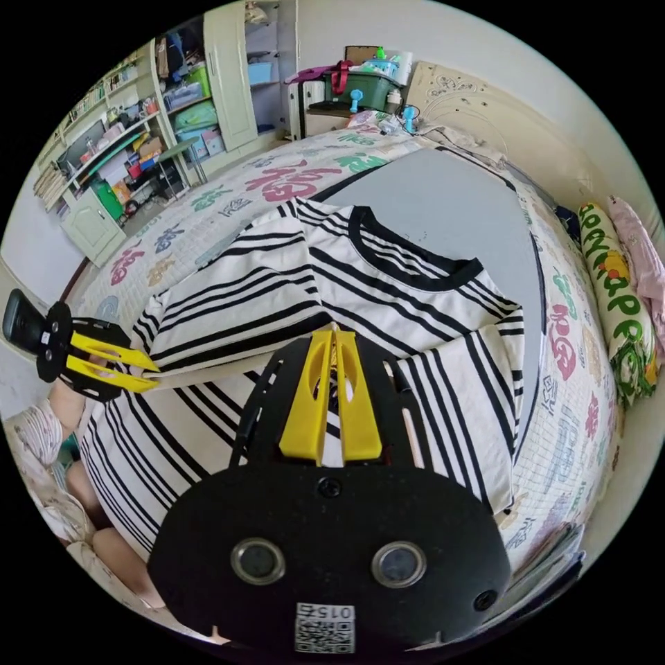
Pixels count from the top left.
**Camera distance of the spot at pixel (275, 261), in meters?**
I'd estimate 0.328 m.

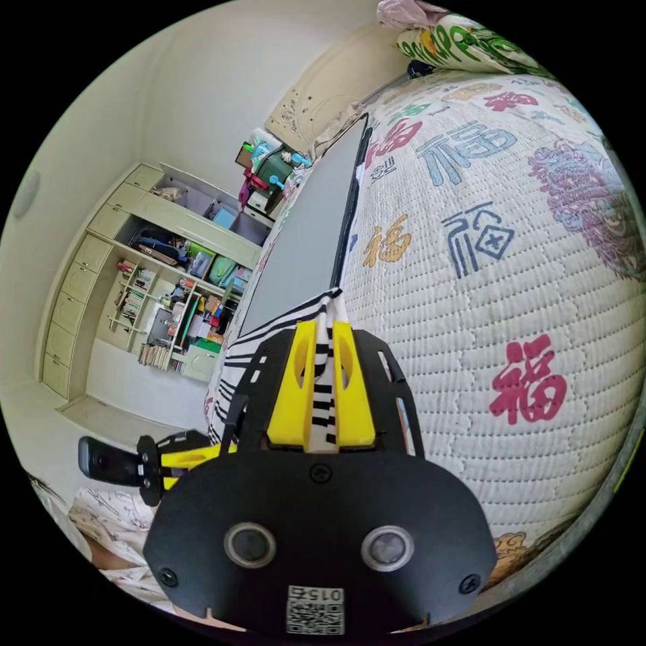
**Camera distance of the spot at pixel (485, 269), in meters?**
I'd estimate 0.139 m.

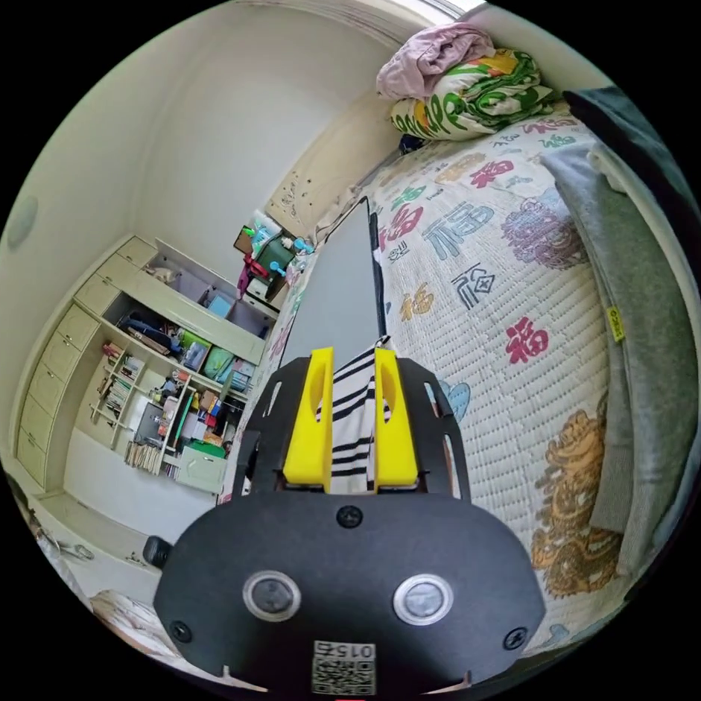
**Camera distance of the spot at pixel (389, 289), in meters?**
I'd estimate 0.566 m.

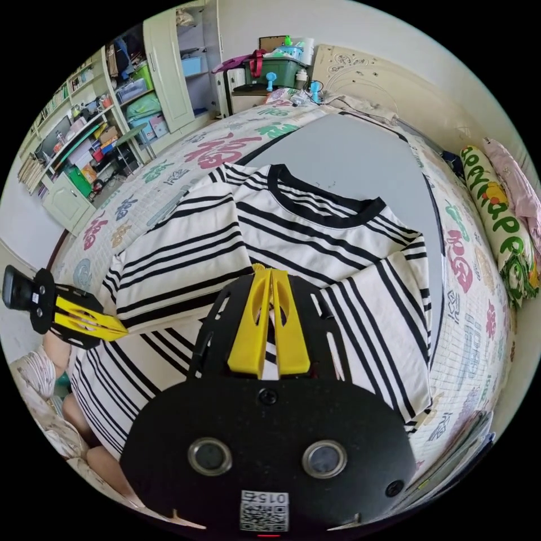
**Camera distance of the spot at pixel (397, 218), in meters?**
I'd estimate 0.299 m.

